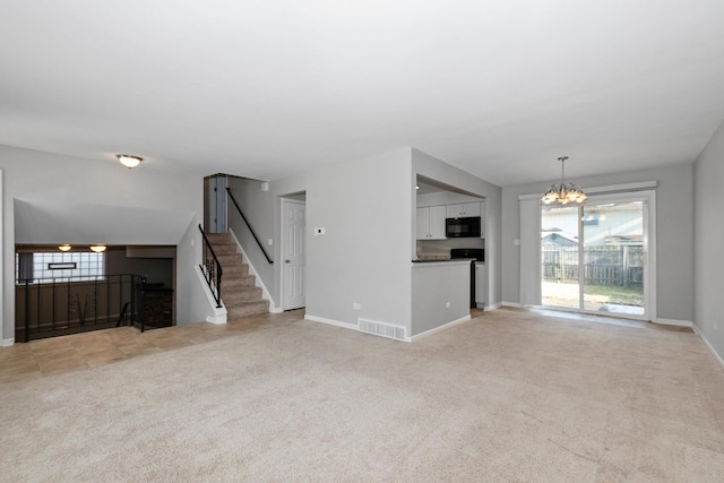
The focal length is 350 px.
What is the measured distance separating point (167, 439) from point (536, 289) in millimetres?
6688

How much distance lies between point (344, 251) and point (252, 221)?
2725 millimetres

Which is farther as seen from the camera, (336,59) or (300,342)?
(300,342)

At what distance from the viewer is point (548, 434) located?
2.30 meters

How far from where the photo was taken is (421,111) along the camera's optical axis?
11.1ft

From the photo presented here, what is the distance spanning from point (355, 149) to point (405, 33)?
8.28 ft

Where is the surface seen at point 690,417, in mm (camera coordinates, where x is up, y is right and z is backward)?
(-1296, 2413, -2541)

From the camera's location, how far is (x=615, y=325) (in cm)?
554

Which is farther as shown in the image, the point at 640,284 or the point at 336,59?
the point at 640,284

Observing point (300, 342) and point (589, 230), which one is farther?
point (589, 230)

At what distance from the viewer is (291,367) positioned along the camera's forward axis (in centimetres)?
359

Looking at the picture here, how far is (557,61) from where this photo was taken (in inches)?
97.6

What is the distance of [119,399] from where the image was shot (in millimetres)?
2834

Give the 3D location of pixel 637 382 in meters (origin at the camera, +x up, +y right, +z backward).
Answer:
(-1.31, 2.55, -3.20)

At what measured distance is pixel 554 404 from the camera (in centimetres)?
275

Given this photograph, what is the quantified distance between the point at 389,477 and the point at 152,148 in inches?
184

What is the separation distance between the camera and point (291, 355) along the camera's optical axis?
3.96 m

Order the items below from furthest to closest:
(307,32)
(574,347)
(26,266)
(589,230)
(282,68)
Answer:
1. (26,266)
2. (589,230)
3. (574,347)
4. (282,68)
5. (307,32)

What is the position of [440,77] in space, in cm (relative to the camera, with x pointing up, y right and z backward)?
(129, 62, -272)

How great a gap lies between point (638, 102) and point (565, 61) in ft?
4.20

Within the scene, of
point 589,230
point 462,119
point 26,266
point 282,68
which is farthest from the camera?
point 26,266

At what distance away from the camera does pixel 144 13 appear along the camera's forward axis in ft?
6.40

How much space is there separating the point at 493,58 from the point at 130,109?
323 cm
